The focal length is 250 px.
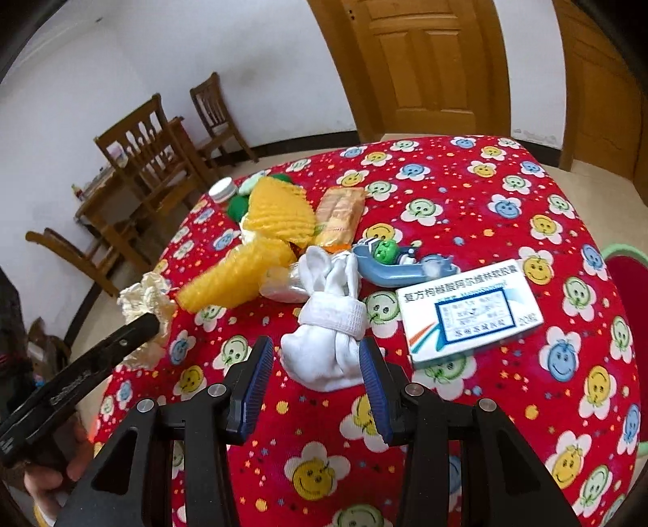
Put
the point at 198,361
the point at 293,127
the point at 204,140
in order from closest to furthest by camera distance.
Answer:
the point at 198,361
the point at 293,127
the point at 204,140

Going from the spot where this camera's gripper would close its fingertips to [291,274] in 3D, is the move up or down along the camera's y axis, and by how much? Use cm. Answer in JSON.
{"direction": "up", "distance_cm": 3.9}

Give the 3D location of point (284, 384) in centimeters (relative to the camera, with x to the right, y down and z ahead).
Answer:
(-2.3, 7.3, 16.0)

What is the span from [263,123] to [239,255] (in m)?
1.980

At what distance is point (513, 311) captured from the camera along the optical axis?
113 mm

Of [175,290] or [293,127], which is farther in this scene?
[293,127]

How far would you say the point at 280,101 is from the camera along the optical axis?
4.780 ft

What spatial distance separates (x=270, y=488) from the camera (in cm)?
11.4

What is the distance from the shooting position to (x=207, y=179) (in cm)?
136.9

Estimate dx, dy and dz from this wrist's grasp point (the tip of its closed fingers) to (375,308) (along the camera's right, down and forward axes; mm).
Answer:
(39, -15, 43)

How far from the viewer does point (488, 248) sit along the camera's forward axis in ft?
0.543

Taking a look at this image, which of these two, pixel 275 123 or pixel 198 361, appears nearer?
pixel 198 361

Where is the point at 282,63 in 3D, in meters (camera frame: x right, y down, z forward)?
(-0.233, -1.389, 1.171)

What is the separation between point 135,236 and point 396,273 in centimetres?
163.8

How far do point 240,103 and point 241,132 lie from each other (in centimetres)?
30.2

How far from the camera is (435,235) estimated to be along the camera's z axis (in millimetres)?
193

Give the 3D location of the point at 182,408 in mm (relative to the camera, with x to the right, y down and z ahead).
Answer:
(-47, 46, 69)

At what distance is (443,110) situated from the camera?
1.182 m

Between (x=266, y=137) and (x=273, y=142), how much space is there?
0.081 meters

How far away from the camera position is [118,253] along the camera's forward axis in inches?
43.46

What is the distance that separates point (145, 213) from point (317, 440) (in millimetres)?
1360

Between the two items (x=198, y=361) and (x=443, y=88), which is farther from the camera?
(x=443, y=88)

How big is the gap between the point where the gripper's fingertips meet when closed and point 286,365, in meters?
0.022

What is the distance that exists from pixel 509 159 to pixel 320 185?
252mm

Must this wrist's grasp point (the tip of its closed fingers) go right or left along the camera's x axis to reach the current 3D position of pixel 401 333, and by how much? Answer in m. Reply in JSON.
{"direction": "right", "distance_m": 0.053}

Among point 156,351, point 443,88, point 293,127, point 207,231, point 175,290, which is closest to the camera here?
point 156,351

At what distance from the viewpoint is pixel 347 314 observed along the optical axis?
5.16 inches
